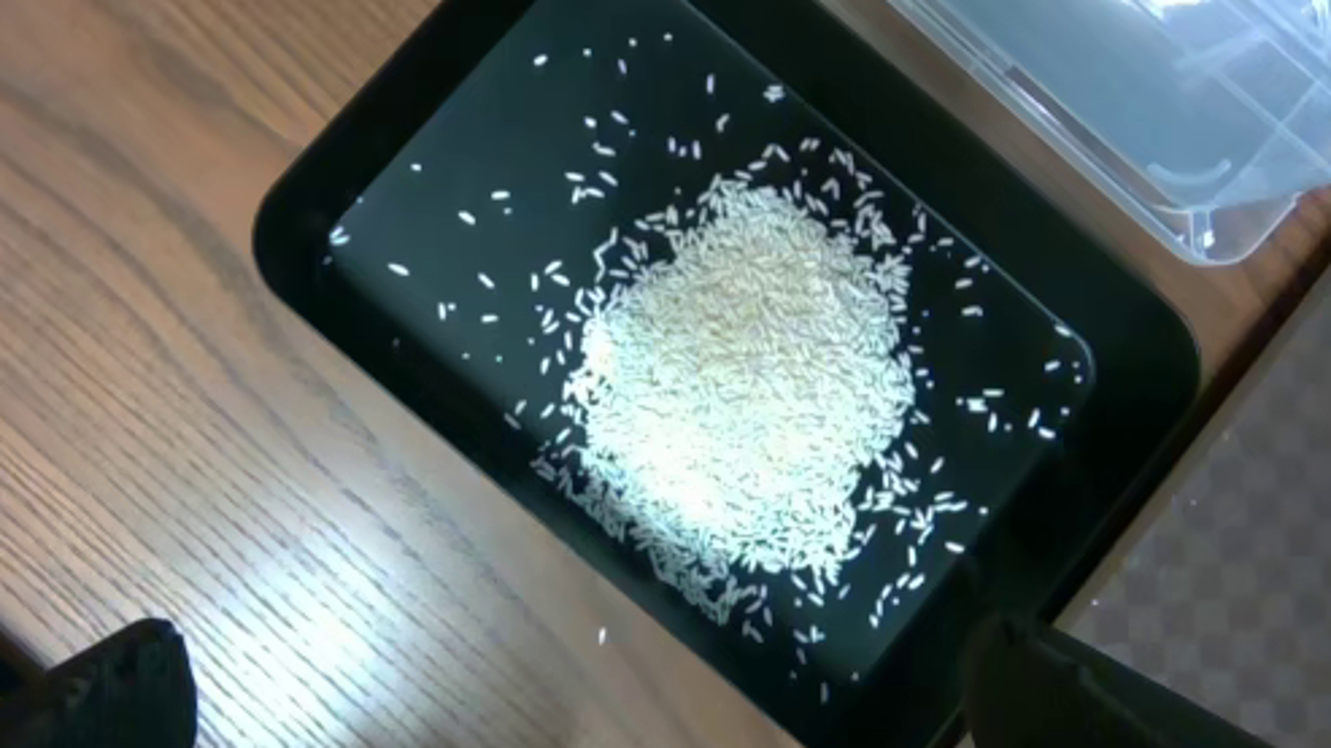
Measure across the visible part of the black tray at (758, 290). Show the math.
True size ~ 19.3 cm
Edge pixels: (553, 530), (924, 98)
Size in the image = sqrt((924 - 553)**2 + (530 - 98)**2) = 569 px
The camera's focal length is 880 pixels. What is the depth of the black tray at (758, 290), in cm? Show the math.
Depth = focal length * true size / size in the image = 880 * 19.3 / 569 = 29.8 cm
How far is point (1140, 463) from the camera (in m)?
0.296
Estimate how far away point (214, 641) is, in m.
0.302
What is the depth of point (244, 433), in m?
0.307
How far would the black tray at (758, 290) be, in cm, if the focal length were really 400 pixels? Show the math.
Depth = focal length * true size / size in the image = 400 * 19.3 / 569 = 13.6 cm
